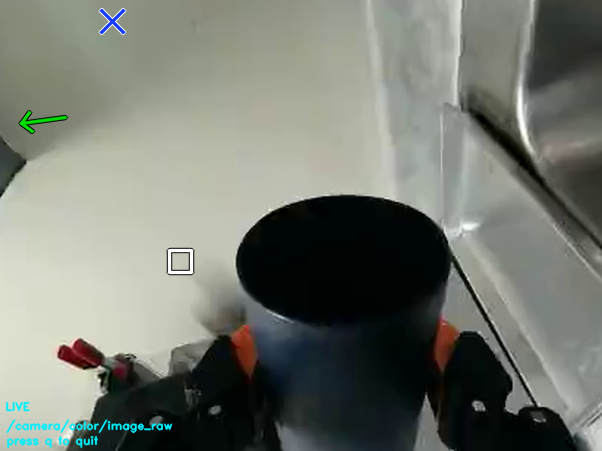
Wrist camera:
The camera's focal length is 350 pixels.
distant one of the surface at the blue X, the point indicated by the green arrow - The point indicated by the green arrow
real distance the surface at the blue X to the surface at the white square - 343 millimetres
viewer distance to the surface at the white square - 604 millimetres
